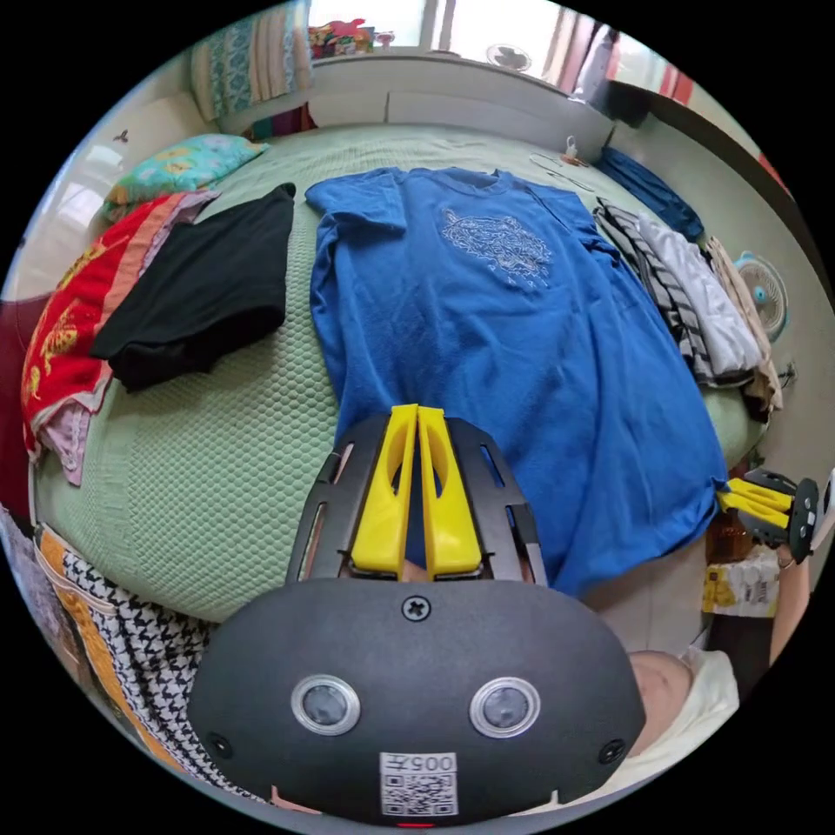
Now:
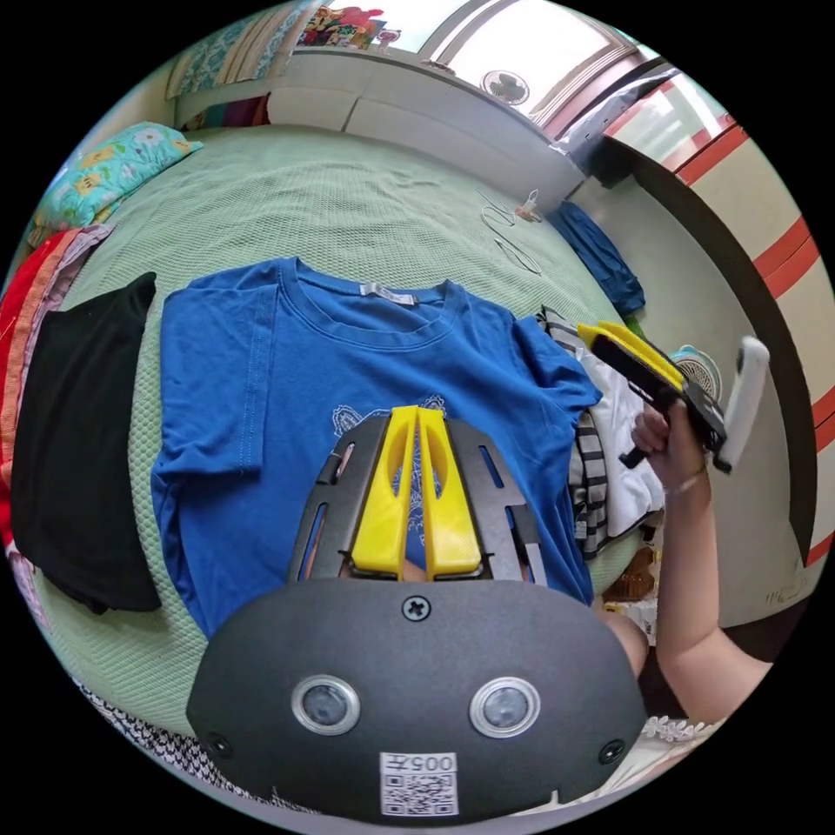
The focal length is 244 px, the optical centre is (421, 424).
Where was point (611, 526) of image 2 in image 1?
[713, 361]
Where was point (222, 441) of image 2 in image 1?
[379, 216]
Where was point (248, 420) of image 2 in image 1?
[396, 216]
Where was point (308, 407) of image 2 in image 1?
[437, 217]
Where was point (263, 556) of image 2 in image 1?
[406, 278]
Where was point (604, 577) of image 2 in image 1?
[724, 429]
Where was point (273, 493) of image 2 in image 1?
[417, 247]
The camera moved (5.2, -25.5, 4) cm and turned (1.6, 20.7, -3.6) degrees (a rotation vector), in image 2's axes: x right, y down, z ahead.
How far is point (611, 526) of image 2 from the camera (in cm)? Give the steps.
In image 1: (713, 361)
Lens distortion: too large to triangulate
Estimated depth ≈ 34.5 cm
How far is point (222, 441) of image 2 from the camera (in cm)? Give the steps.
In image 1: (379, 216)
Lens distortion: too large to triangulate
Estimated depth ≈ 16.0 cm
